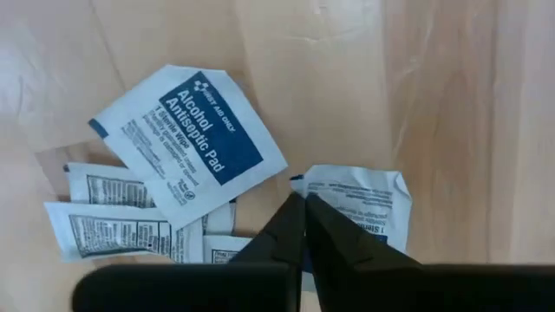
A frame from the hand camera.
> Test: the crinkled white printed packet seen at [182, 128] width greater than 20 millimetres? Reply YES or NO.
YES
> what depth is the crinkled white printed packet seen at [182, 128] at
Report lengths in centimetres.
The crinkled white printed packet seen at [182, 128] sits about 8.0 centimetres away.
